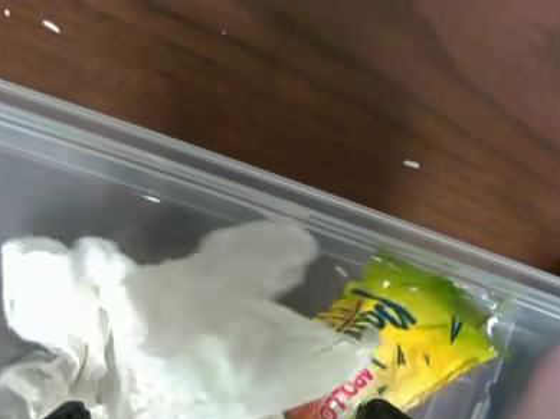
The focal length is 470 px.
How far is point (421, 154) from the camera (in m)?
0.21
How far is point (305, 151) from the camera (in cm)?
20.2
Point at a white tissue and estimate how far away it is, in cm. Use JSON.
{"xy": [186, 359], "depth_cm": 14.8}
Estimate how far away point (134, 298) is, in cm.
15.1
